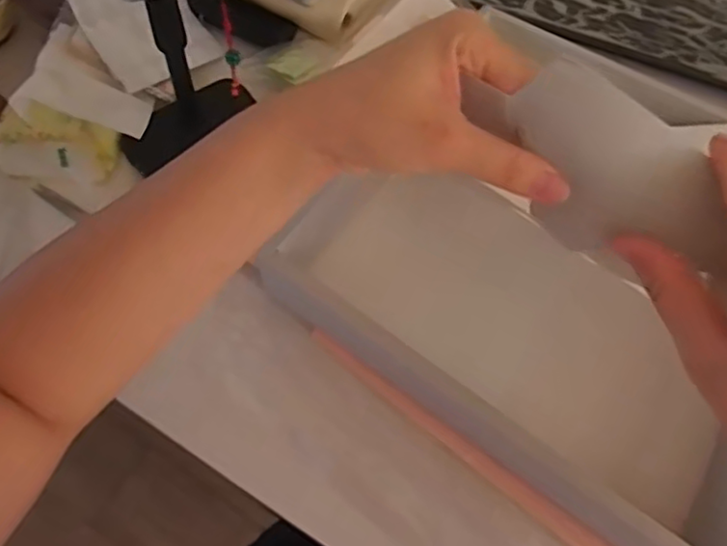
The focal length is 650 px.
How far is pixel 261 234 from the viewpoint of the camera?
12.95 inches

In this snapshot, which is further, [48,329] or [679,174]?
[48,329]

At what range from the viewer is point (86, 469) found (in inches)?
45.58

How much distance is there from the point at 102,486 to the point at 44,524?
0.10 m

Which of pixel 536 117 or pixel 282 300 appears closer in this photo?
pixel 536 117

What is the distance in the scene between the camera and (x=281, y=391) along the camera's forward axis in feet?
1.61

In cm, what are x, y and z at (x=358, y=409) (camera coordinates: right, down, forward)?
(-0.6, 9.4, 49.8)

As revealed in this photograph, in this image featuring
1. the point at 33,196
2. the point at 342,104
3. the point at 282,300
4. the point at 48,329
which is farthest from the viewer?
the point at 33,196

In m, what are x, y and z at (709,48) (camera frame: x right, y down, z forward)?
(0.345, -0.228, 0.644)

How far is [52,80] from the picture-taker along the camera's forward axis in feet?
1.65

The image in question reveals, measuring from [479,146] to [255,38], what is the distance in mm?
462

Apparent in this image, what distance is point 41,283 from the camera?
1.050 ft

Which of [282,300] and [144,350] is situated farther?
[282,300]

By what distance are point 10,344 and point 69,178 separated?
10.00 inches

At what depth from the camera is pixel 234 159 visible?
29.0 centimetres

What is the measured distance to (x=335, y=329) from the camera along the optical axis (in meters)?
0.50

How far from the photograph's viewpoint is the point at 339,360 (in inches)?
19.65

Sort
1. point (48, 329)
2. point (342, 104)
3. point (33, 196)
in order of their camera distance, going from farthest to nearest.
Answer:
point (33, 196), point (48, 329), point (342, 104)

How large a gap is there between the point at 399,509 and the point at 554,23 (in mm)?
481

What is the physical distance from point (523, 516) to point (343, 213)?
0.23 metres

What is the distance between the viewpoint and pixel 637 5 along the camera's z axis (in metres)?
0.66

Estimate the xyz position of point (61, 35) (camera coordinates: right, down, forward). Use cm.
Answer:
(-25.9, -20.3, 52.0)

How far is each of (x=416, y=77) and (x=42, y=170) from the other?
396 mm
